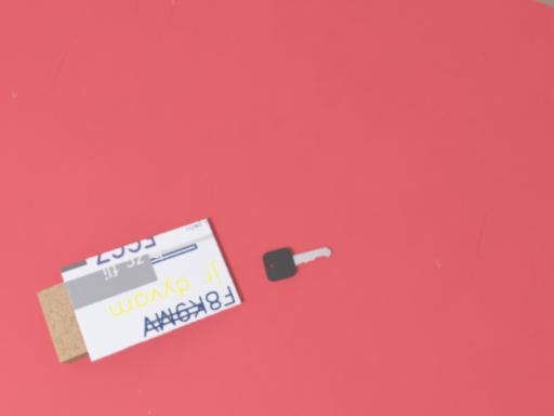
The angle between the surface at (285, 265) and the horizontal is 0 deg.
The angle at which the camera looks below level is 75 deg.
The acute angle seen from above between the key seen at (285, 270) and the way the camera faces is 76 deg.
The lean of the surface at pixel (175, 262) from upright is 77 deg.
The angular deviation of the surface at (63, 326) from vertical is 90 deg.
